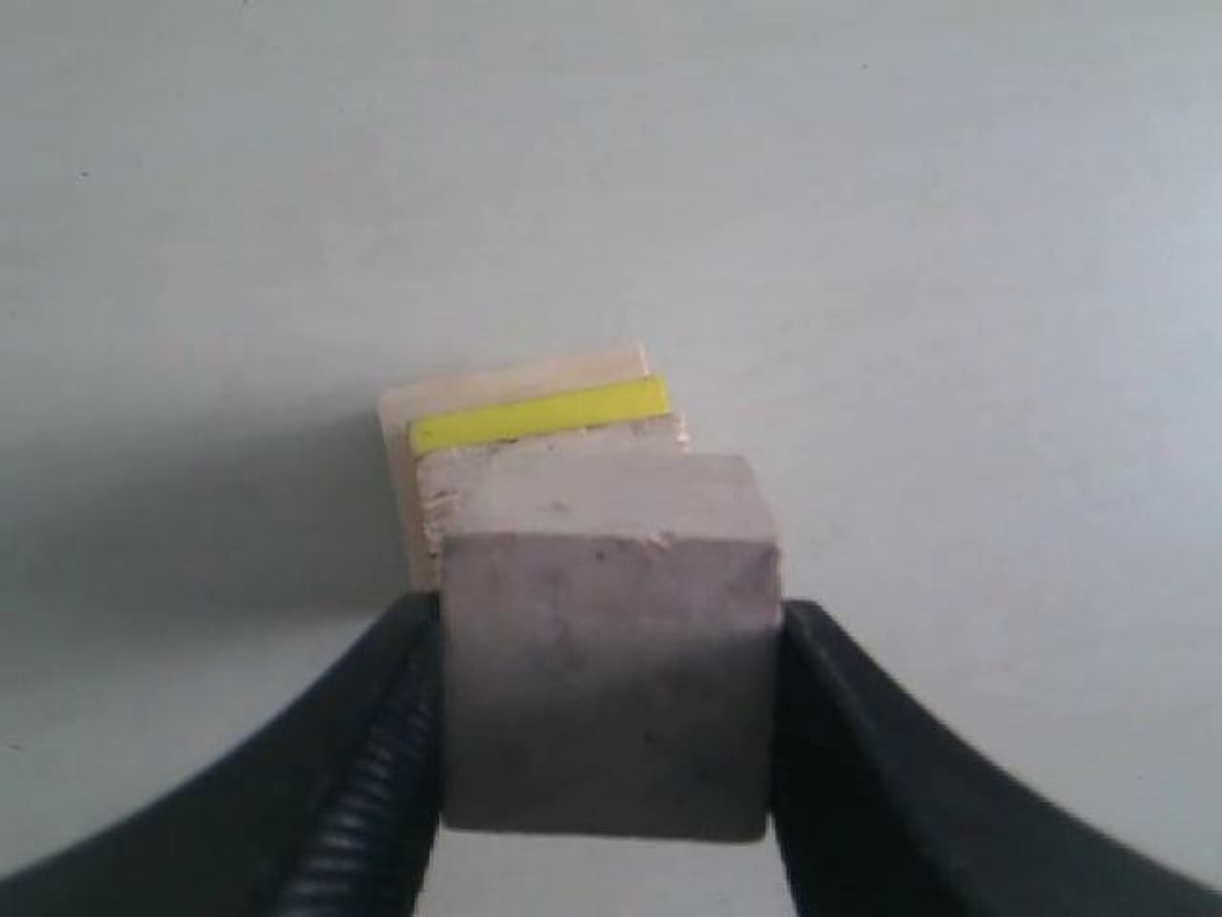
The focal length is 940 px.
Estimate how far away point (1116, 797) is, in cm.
38.1
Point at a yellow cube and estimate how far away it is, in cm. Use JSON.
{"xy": [539, 413], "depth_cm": 22.0}
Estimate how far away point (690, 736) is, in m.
0.083
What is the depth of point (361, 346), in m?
0.350
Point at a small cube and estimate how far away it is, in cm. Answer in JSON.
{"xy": [613, 650], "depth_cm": 10.5}
